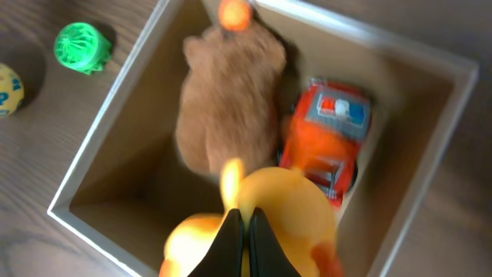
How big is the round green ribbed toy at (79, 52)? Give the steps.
Real size ~ 5.0 cm
Opposite edges: (69, 67), (96, 29)
Size in pixels = sqrt((96 - 69)**2 + (67 - 29)**2) = 47 px
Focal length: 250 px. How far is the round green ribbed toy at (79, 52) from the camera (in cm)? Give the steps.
Depth = focal length * real size / size in pixels = 250 * 5.0 / 47 = 26.6 cm
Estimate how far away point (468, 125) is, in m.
0.215
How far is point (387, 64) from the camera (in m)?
0.155
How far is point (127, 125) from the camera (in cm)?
18.4
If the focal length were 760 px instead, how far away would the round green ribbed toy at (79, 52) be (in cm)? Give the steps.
Depth = focal length * real size / size in pixels = 760 * 5.0 / 47 = 80.9 cm
